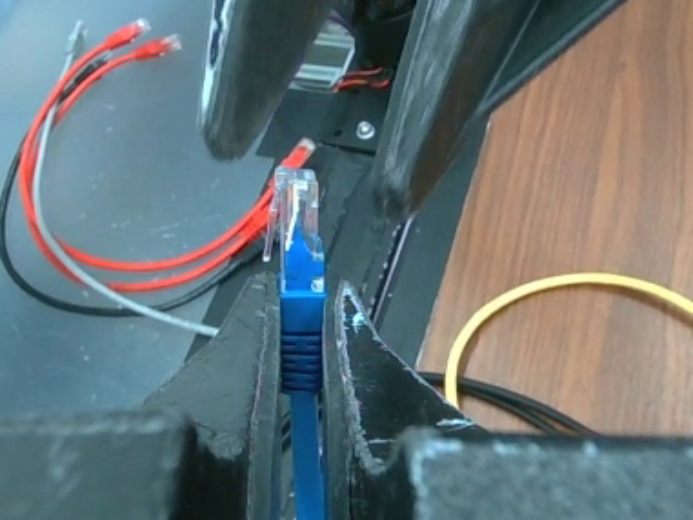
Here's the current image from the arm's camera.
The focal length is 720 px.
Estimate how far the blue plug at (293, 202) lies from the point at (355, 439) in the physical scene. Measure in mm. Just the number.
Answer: 66
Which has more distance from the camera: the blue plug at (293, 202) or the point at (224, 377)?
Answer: blue plug at (293, 202)
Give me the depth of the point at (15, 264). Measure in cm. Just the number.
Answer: 53.9
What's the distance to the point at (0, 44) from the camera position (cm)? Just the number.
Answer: 67.2
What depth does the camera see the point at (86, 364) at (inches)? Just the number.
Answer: 19.2
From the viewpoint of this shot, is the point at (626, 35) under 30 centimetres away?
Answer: No
